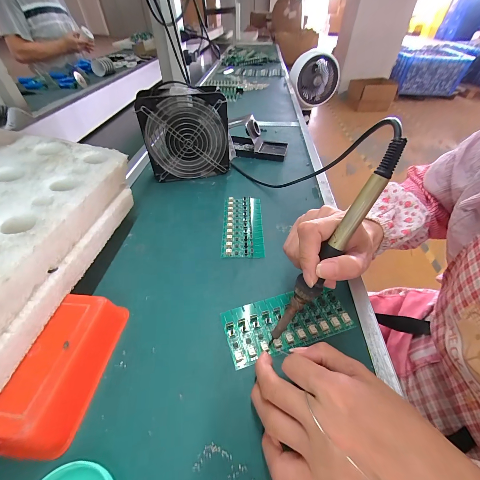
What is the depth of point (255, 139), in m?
0.508
